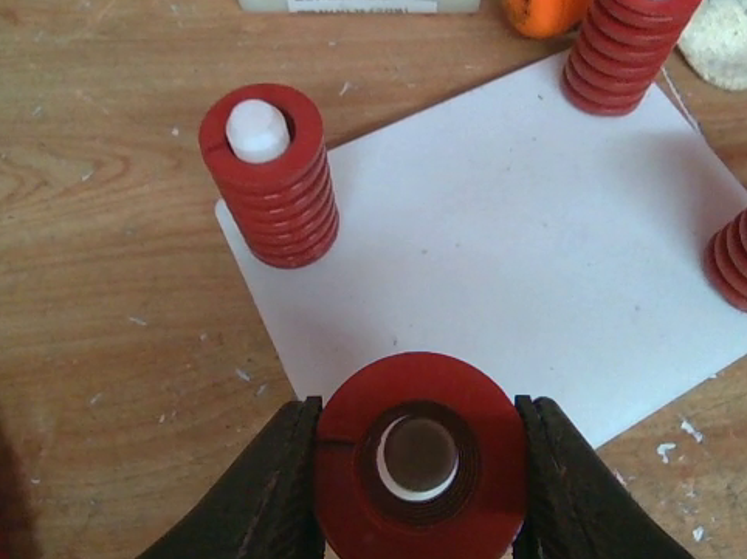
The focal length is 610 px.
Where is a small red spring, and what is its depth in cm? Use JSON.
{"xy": [279, 202], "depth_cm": 14.7}
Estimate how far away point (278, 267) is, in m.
0.181
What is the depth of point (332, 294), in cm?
18.1
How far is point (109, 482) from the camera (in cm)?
17.0
